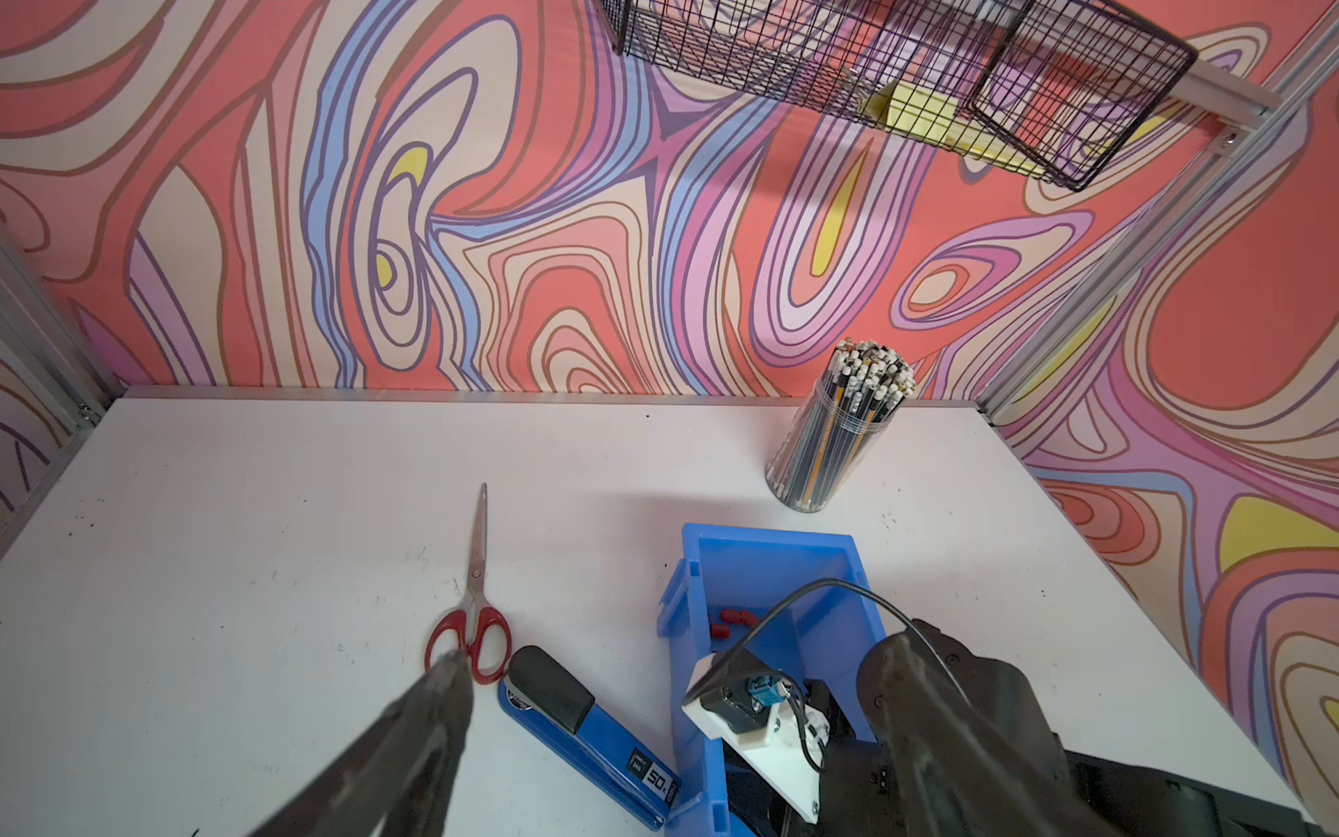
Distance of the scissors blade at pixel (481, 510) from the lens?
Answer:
Depth: 45.9 centimeters.
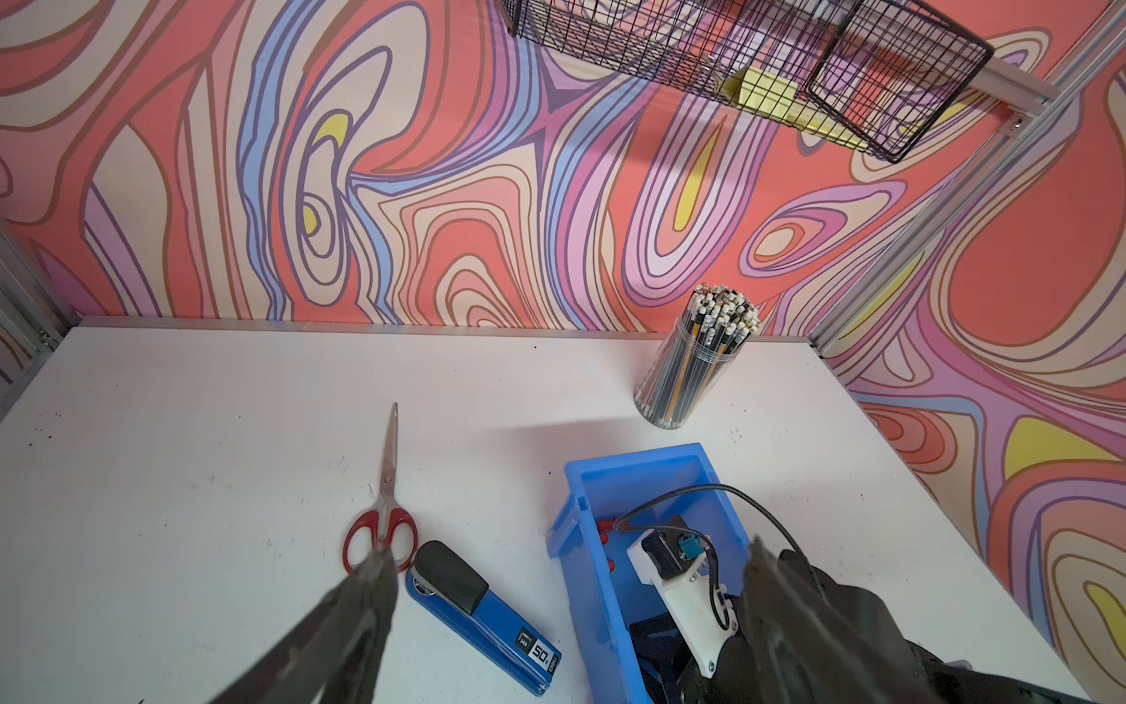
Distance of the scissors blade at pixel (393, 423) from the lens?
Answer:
Depth: 45.5 centimeters.
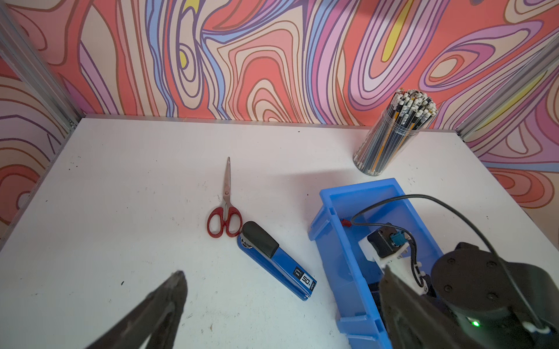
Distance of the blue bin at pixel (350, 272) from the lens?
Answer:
Depth: 25.9 centimeters.
